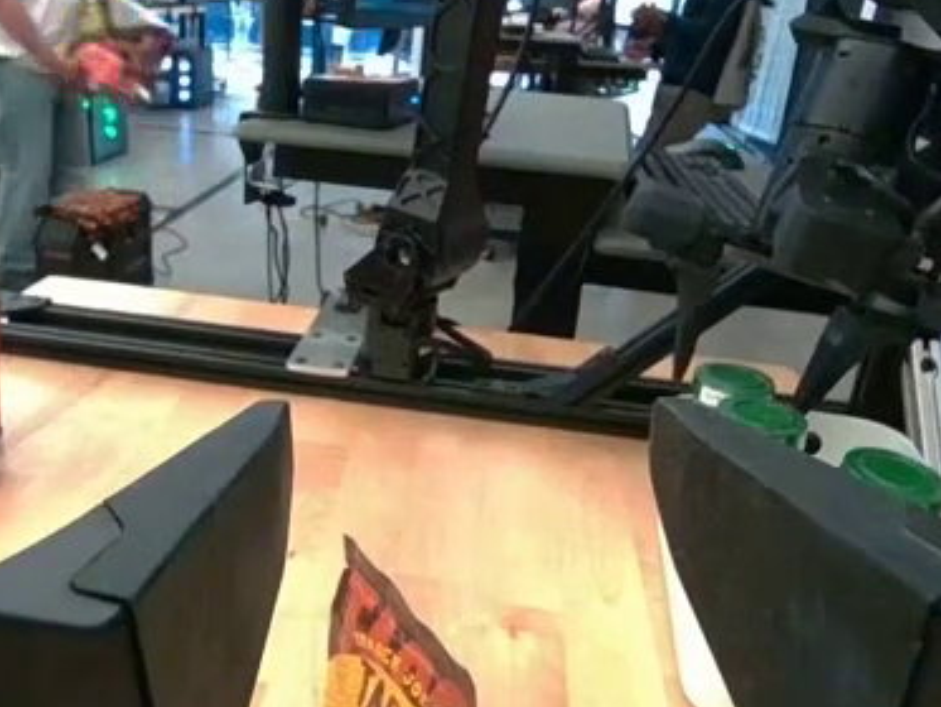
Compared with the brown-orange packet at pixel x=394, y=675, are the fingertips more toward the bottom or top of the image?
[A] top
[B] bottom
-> [A] top
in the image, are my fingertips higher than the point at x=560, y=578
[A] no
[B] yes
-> [B] yes
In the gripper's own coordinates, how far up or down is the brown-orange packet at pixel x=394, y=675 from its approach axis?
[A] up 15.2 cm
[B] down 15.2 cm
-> [B] down 15.2 cm
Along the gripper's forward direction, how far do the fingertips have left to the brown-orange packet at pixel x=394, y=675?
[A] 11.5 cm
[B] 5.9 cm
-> [A] 11.5 cm
